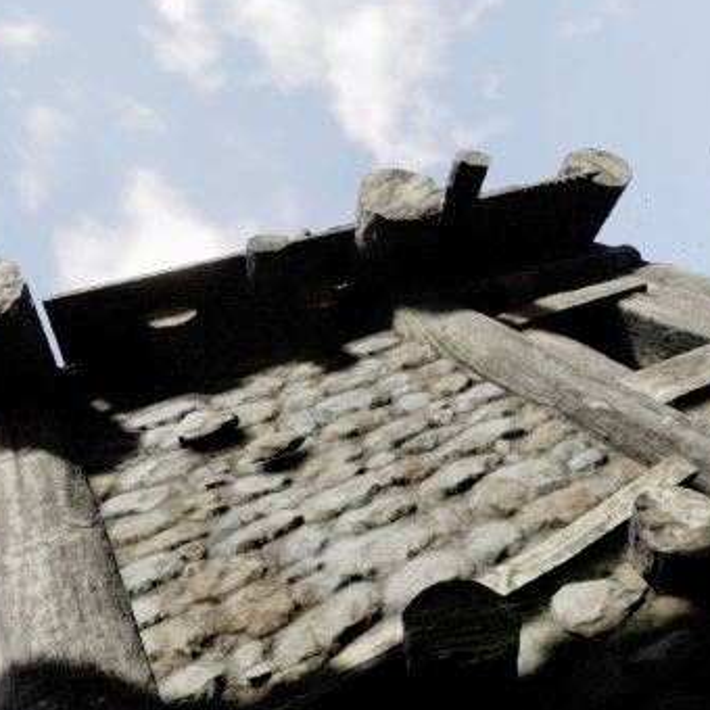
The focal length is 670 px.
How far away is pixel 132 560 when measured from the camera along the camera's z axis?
259 centimetres

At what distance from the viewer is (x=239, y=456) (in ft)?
10.8

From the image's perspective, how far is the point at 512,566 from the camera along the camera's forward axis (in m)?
2.20

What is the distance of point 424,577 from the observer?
232cm

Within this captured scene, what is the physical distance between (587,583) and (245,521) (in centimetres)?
141

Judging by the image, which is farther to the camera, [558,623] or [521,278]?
[521,278]

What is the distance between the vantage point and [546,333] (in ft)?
14.9

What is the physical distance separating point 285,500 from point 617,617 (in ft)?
4.83

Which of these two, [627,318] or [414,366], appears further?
[627,318]

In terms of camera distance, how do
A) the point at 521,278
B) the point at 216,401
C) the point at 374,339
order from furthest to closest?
the point at 521,278 > the point at 374,339 > the point at 216,401

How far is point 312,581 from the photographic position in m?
2.36

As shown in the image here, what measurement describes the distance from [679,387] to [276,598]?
252cm

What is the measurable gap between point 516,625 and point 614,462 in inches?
57.4

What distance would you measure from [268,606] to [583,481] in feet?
4.72

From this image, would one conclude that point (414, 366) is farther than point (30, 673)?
Yes

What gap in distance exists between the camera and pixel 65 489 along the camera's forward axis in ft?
9.58

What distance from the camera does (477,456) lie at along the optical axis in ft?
10.1

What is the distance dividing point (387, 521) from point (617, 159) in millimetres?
4478

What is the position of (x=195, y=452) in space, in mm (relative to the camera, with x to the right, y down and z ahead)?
(-794, 487, 3372)

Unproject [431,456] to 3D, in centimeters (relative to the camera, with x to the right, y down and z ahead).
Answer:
(36, 47, 311)

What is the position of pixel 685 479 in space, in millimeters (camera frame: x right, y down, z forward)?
(1344, 492, 2581)

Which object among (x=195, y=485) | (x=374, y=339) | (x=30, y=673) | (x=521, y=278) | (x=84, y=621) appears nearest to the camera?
(x=30, y=673)

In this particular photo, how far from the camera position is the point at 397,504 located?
109 inches
